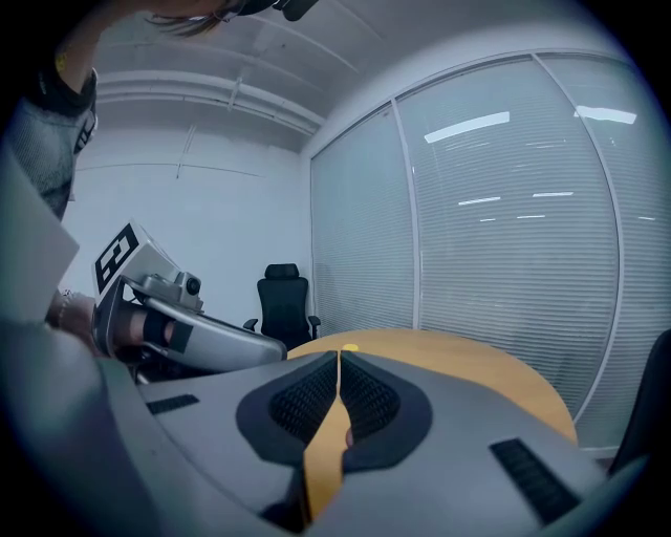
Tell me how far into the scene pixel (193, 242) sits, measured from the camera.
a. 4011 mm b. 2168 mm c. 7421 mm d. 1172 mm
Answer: d
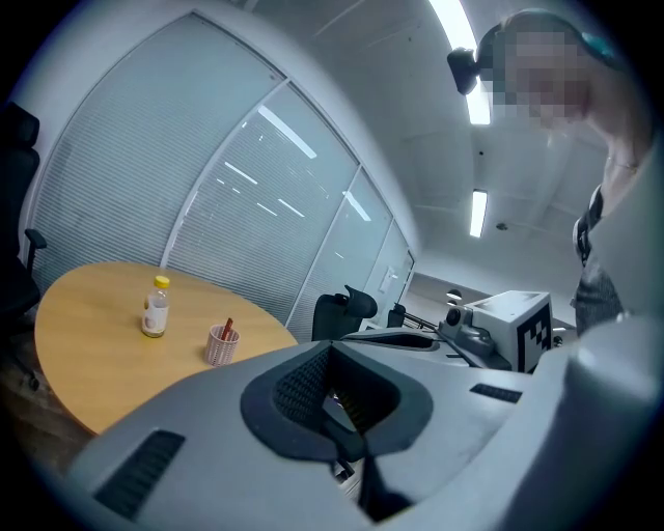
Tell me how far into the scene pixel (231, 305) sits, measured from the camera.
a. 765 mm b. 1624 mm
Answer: a
